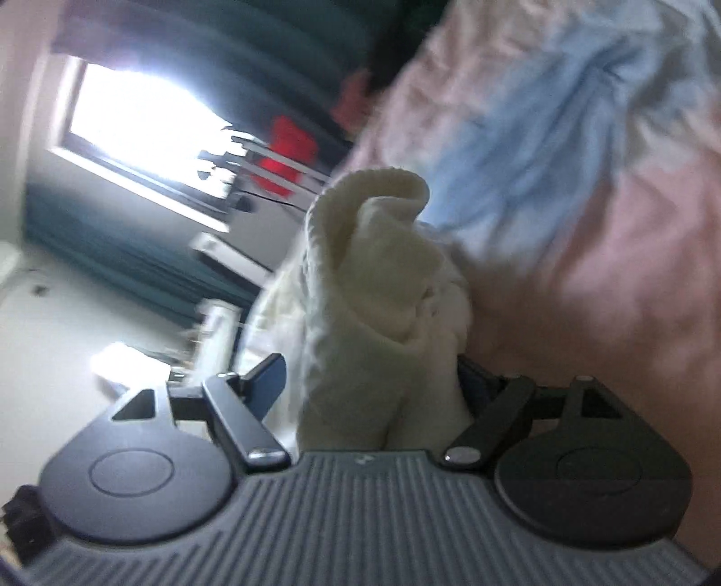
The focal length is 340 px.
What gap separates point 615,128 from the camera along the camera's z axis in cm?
15.2

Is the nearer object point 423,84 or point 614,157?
point 614,157

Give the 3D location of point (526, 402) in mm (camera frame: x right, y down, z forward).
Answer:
(41, 31, 76)

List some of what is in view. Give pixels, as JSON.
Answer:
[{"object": "bright window", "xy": [135, 122]}]

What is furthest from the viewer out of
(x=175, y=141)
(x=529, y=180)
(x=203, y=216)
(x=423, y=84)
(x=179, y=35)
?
(x=203, y=216)

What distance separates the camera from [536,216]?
0.20 metres

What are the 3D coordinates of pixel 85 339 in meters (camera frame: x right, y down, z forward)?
(-1.760, 0.357, 1.523)

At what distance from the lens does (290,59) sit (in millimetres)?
1278

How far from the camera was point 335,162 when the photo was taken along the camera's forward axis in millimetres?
1476

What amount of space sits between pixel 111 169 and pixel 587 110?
228.8 centimetres

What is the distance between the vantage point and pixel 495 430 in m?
0.07

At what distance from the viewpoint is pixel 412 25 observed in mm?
964

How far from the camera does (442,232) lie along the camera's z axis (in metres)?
0.30

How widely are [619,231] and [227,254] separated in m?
1.32

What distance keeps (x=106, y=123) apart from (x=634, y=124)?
2.32 m

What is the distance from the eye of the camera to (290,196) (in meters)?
1.30

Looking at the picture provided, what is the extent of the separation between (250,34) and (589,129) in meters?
1.60

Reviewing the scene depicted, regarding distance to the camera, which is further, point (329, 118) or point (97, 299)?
point (97, 299)
